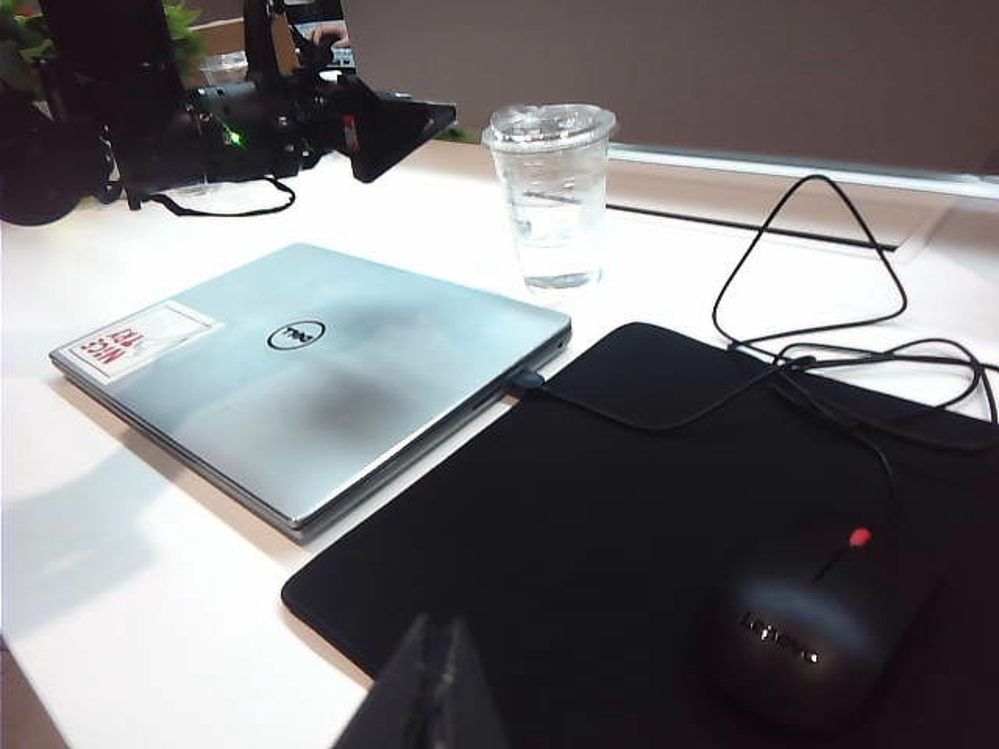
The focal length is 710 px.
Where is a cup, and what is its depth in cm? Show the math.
Pixel: (550, 147)
Edge pixels: (533, 290), (551, 105)
Size in pixels = sqrt((551 - 533)^2 + (290 - 105)^2) = 186 px
Actual size: about 13.5 cm
Distance = focal length * actual size / size in pixels = 710 * 13.5 / 186 = 51.5 cm
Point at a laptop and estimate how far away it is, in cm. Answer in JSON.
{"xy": [300, 375], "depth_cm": 44.4}
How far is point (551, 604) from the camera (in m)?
0.290
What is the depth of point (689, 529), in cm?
31.6
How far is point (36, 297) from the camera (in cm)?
67.2
